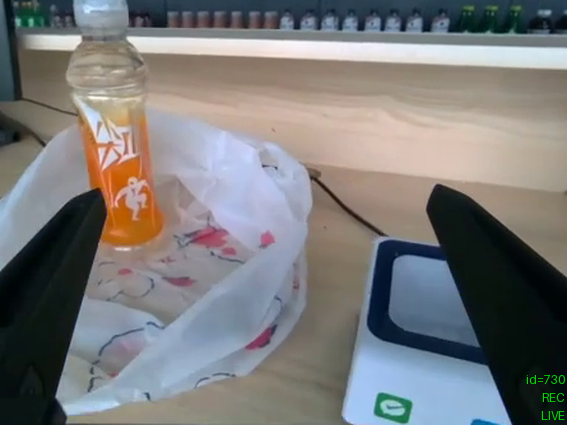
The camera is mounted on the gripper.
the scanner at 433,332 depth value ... 25.1 centimetres
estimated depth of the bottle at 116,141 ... 33.9 centimetres
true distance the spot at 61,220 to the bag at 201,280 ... 28.0 centimetres
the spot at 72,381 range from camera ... 24.9 centimetres
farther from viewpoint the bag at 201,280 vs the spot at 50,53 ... The spot at 50,53
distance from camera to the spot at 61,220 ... 9.6 centimetres
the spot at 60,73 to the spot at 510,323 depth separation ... 54.2 centimetres
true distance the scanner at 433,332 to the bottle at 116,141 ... 27.4 centimetres
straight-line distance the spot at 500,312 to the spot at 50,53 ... 71.5 centimetres
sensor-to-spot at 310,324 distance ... 32.7 centimetres
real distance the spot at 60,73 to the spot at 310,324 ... 57.5 centimetres
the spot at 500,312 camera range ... 9.6 centimetres
